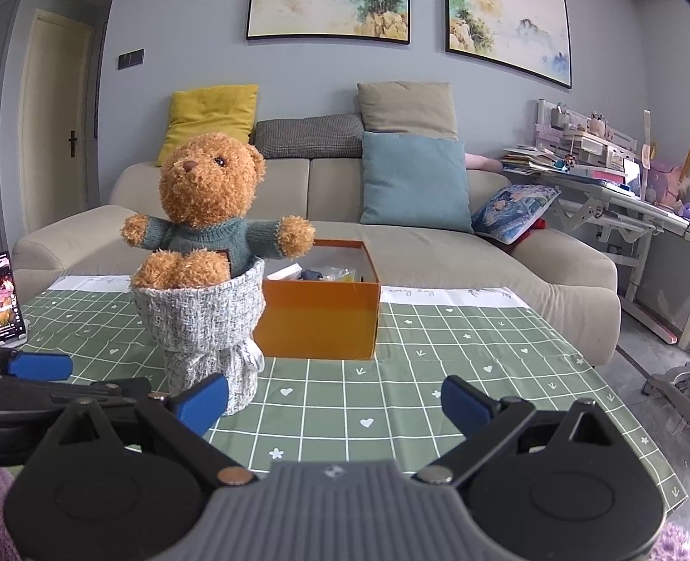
how far away is the spot at (544, 306) from the camera in this shot
I need it in inches. Roughly is fine. Answer in JSON.
Answer:
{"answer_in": 32}
how far away is the spot at (435, 239) from the camera in this shot
I need it in inches. Roughly is fine. Answer in JSON.
Answer:
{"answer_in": 43}
how far away is the spot at (91, 343) from the camera in this shot
I need it in inches. Roughly is fine. Answer in JSON.
Answer:
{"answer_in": 17}
how far away is the spot at (477, 186) from the camera in this shot
I need it in inches. Roughly is fine. Answer in JSON.
Answer:
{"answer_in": 55}
